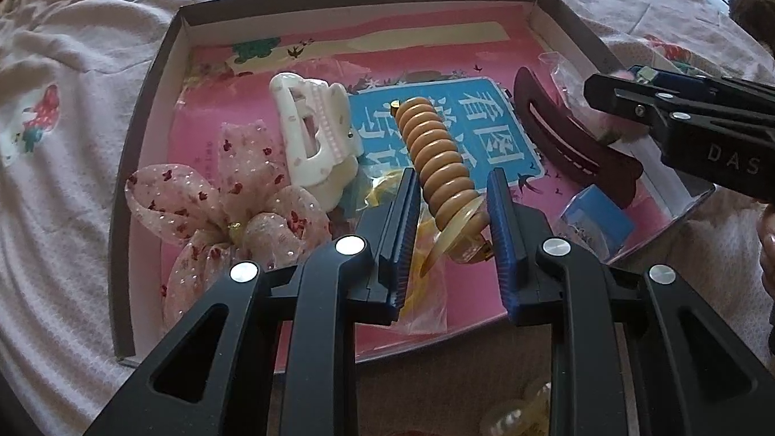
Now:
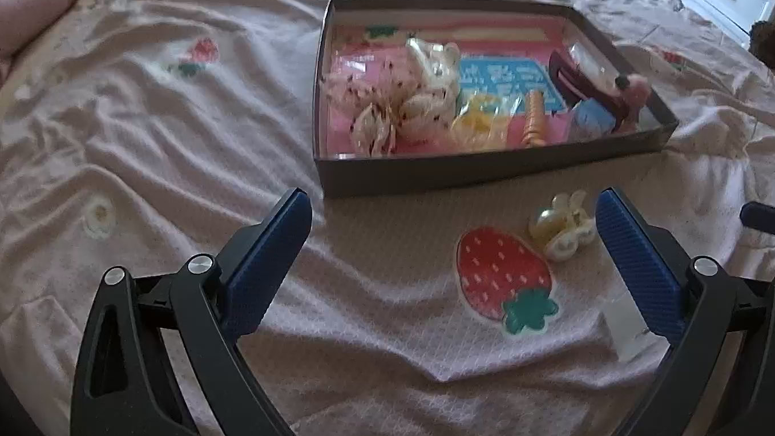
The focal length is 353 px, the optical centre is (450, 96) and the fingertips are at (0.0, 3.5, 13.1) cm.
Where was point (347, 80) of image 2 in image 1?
[164, 179]
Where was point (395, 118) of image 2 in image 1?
[236, 258]
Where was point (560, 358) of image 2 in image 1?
out of view
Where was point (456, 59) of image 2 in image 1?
[345, 109]
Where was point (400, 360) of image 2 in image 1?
out of view
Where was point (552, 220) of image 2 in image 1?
[520, 429]
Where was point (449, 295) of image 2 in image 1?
out of view
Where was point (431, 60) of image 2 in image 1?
[305, 116]
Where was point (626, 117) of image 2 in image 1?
[640, 180]
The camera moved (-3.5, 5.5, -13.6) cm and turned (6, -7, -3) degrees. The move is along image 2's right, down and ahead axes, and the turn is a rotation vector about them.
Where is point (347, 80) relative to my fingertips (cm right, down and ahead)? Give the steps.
In image 1: (164, 179)
Lens distortion: too large to triangulate
Depth by eye ≈ 26.1 cm
Right of the camera ≈ -7.9 cm
Down from the camera ≈ -1.2 cm
Offset = (right, down, depth) - fingertips = (-7.9, -1.2, 26.1) - (0.0, 3.5, 13.1) = (-7.9, -4.7, 13.0) cm
If I closed now, would that point be between the fingertips? no
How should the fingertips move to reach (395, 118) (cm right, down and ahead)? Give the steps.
In image 1: (236, 258)
Lens distortion: too large to triangulate
Depth by eye ≈ 24.5 cm
Right of the camera = (x - centre x) × depth / focal length = (395 - 450) × 24.5 / 353 = -3.8 cm
Down from the camera = (y - centre y) × depth / focal length = (118 - 96) × 24.5 / 353 = 1.5 cm
Offset = (right, down, depth) - fingertips = (-3.8, 1.5, 24.5) - (0.0, 3.5, 13.1) = (-3.8, -2.0, 11.4) cm
If I closed now, would that point be between the fingertips? no
